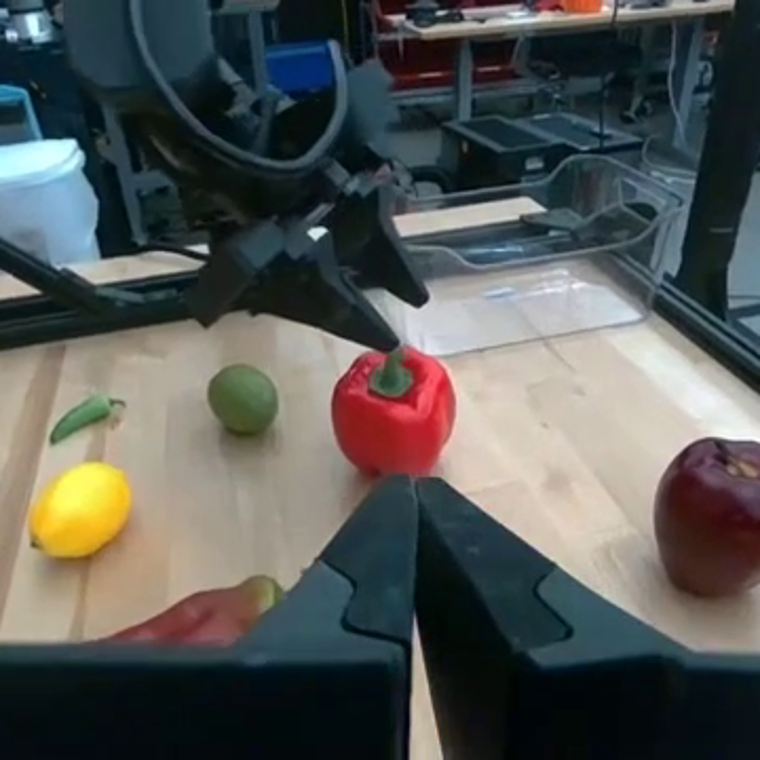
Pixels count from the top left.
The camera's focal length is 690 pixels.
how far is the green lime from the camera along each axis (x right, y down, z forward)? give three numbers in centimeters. (-8.1, 1.3, 49.8)
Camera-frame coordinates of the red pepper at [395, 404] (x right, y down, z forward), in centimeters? (2.4, 1.4, 42.4)
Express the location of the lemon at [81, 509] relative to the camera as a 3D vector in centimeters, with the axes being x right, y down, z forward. (-16.2, 7.5, 40.2)
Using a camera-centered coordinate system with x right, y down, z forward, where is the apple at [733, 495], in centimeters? (18.2, 5.4, 33.0)
